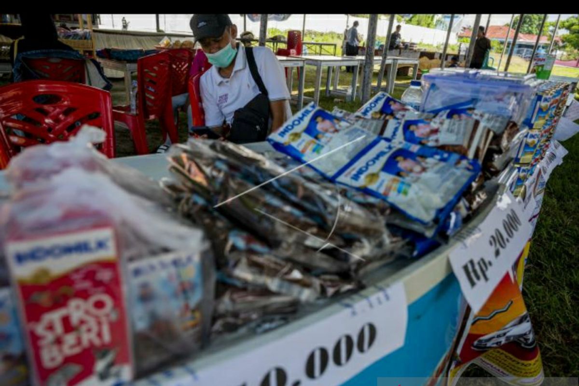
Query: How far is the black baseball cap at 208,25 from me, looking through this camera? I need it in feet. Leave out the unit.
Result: 6.6
